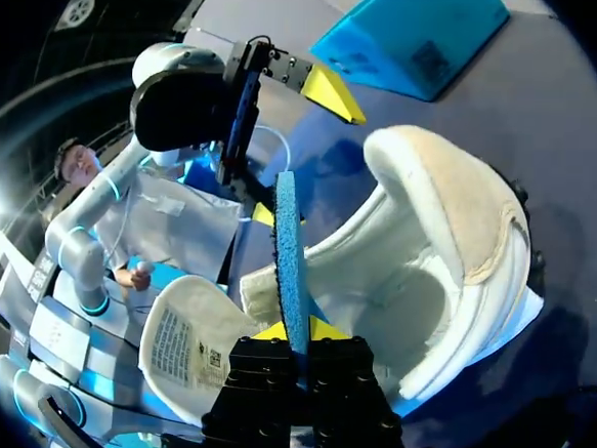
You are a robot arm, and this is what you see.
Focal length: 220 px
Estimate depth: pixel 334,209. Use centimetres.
It's about 29.6 centimetres away.
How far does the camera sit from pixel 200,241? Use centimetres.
The depth is 78.7 centimetres.
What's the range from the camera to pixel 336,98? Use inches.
About 3.9 inches from the camera.
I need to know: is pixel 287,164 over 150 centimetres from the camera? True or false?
false
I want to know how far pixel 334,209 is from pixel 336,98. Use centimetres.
My estimate is 20.4 centimetres.
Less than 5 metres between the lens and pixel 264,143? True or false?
true
